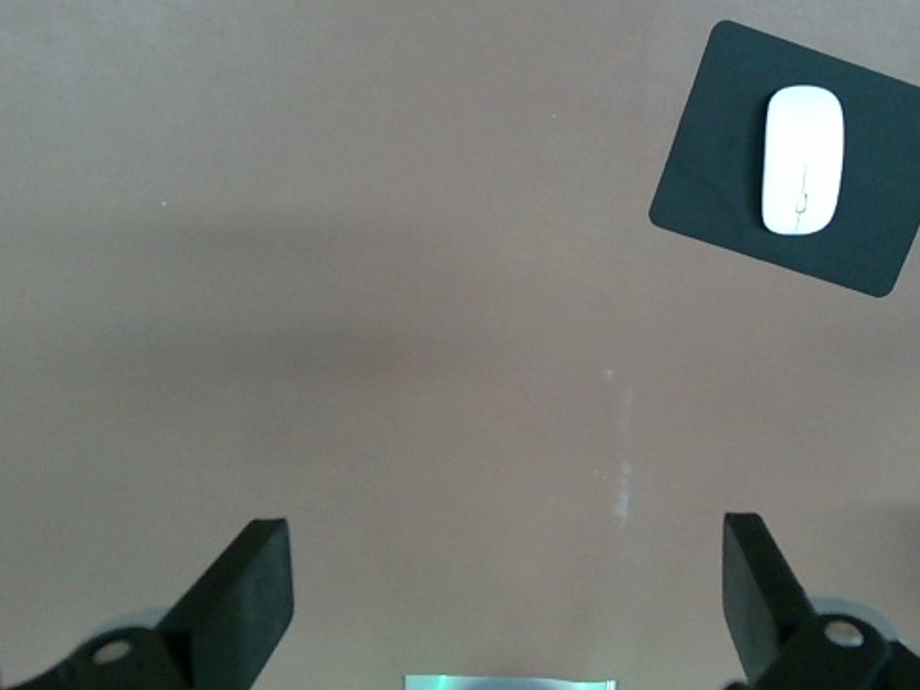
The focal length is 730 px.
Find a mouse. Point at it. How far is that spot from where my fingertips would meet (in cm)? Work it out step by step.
Where the fingertips would meet: at (510, 529), depth ≈ 16.4 cm
Mouse: at (804, 127), depth ≈ 54.0 cm
Forward = object depth − fingertip depth = 54.0 − 16.4 = 37.6 cm
Right of the fingertips ≈ 19.4 cm
Down from the fingertips ≈ -15.6 cm
Total distance = √(forward² + right² + down²) = √(37.6² + 19.4² + (-15.6)²) = 45.1 cm
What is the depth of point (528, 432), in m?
0.61
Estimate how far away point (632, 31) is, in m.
0.55
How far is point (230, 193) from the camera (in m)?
0.57
